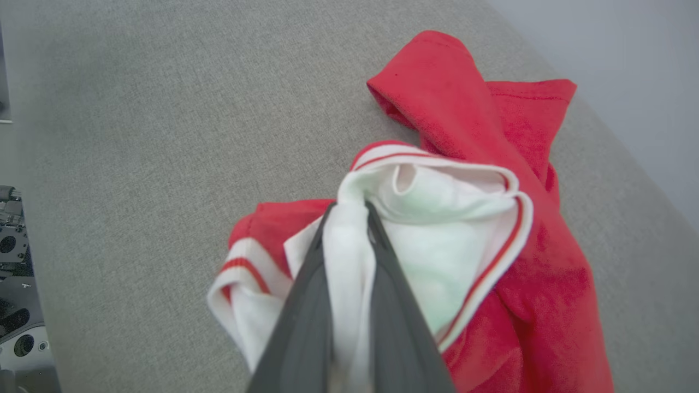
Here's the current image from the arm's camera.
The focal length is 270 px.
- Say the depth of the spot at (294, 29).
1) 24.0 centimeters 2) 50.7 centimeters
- 1) 24.0 centimeters
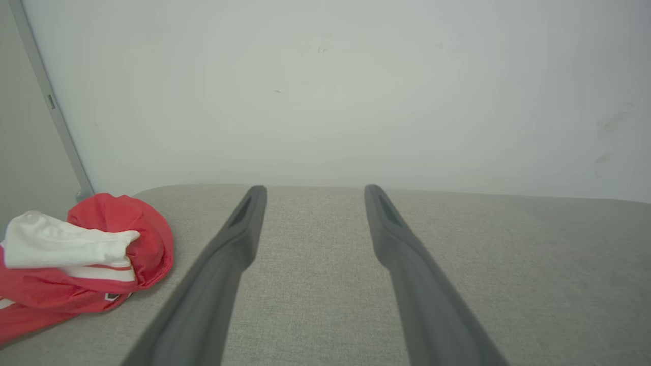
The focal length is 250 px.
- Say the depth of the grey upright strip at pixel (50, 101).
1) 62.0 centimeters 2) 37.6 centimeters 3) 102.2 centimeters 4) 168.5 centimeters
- 1) 62.0 centimeters
